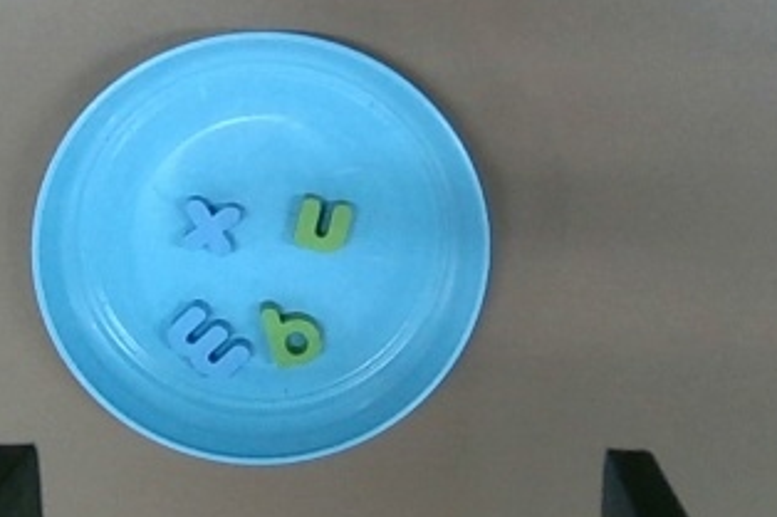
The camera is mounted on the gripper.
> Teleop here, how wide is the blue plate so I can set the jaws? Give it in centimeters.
19.8
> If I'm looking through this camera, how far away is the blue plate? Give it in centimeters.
43.9
